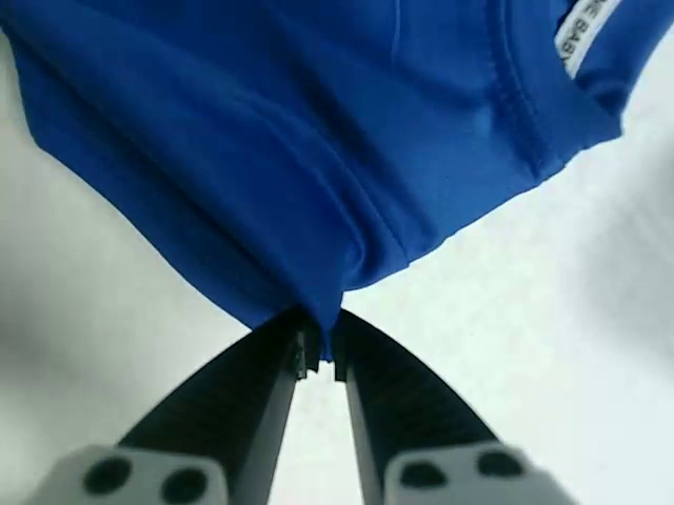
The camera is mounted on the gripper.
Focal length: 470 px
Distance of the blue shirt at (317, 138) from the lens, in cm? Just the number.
13.9
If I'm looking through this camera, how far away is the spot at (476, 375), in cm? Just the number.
17.1
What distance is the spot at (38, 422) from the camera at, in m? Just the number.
0.169
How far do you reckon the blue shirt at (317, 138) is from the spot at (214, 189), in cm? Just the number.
3.3
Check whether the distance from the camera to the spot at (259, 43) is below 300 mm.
Yep.
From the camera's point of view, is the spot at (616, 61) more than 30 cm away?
Nope.
